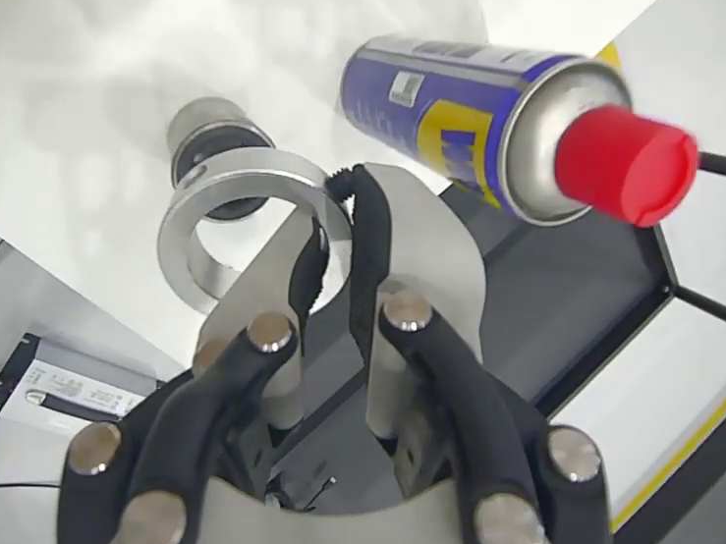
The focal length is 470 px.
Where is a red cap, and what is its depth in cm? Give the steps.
Position in the image: (626, 164)
Endpoints: (561, 139), (689, 190)
Size in pixels = √((689 - 561)² + (190 - 139)²) = 138 px
True size ≈ 4.1 cm
Distance from the camera = focal length · true size / size in pixels = 470 · 4.1 / 138 = 14.0 cm
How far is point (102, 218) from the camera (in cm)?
27.4
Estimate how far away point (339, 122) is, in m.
0.300
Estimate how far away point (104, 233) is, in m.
0.277
